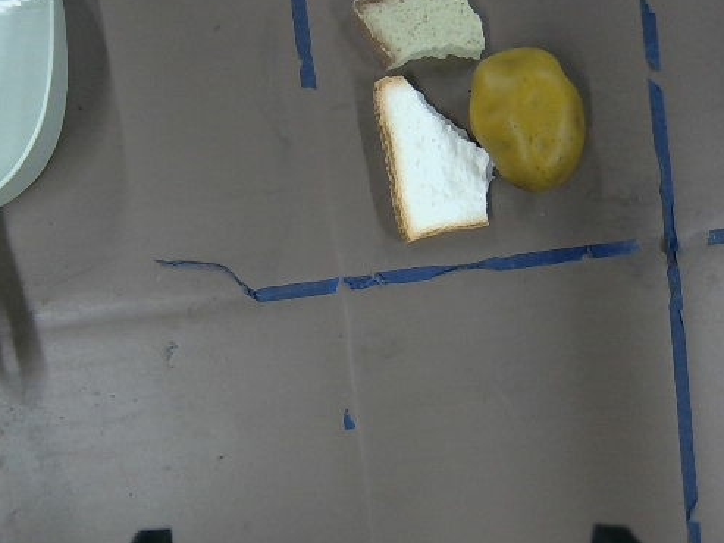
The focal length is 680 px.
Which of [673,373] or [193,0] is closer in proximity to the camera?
[193,0]

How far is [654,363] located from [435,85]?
24.9 cm

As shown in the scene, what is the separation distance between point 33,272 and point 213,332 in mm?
128

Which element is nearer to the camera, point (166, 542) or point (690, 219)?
point (166, 542)

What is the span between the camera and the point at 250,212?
0.463 metres

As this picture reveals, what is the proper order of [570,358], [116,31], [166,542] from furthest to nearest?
[570,358] > [116,31] > [166,542]

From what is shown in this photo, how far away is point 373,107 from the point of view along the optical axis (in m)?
0.468

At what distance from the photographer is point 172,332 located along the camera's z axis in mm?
462

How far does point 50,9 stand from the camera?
414mm

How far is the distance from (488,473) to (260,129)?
0.288m

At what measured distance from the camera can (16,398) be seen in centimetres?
45.4

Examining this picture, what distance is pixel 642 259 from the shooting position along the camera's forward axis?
490 millimetres

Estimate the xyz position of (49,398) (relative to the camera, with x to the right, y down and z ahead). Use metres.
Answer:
(-0.214, 0.087, 0.456)

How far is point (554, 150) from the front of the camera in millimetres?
431

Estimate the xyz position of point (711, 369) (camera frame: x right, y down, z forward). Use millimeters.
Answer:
(249, 70, 498)

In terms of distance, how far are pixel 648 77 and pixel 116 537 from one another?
48.8 centimetres

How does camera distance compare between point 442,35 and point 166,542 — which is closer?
point 166,542

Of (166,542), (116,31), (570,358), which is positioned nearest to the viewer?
(166,542)

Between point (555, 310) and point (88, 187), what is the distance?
33.1 cm

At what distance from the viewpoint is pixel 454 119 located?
472mm

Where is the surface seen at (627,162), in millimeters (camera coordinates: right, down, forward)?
(184, -76, 486)

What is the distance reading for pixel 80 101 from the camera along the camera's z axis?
0.450 meters

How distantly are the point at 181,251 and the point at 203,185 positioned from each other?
4.7 centimetres
